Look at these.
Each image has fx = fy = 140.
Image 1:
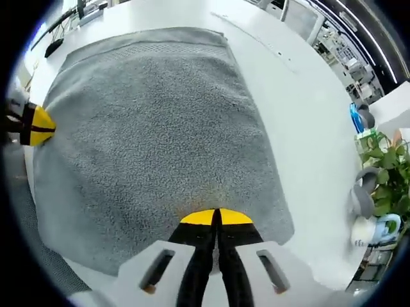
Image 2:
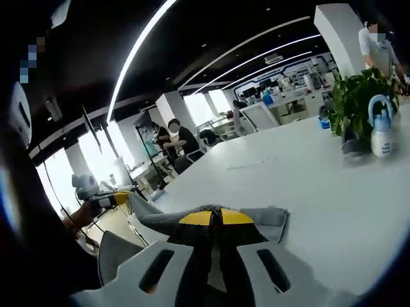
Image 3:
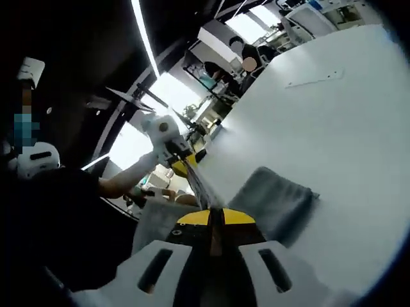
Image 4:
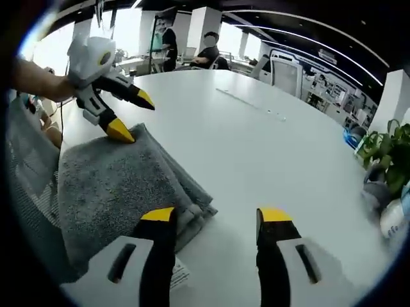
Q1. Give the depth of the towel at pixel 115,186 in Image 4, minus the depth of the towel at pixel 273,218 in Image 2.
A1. -0.196 metres

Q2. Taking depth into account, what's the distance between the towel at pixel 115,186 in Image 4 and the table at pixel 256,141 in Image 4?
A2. Roughly 0.252 metres

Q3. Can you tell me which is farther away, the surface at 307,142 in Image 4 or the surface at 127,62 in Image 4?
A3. The surface at 127,62 in Image 4

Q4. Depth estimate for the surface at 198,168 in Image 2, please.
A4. Roughly 1.002 metres

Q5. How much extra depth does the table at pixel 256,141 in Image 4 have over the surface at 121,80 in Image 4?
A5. Roughly 0.088 metres

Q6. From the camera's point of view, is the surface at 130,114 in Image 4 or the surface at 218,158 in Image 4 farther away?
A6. The surface at 130,114 in Image 4

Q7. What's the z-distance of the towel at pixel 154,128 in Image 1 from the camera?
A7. Roughly 0.118 metres

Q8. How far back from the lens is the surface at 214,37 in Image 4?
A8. Roughly 1.696 metres

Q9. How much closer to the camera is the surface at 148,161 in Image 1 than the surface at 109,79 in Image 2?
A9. 2.088 metres

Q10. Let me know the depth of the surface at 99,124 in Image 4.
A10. Roughly 0.142 metres

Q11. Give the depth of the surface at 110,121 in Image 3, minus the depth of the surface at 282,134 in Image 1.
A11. 3.267 metres

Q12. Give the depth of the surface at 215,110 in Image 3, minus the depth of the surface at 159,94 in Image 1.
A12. 2.837 metres

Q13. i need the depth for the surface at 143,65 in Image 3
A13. Roughly 3.082 metres

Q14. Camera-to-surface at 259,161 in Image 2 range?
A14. Roughly 0.675 metres

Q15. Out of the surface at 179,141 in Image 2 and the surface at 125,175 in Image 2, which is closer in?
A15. The surface at 125,175 in Image 2

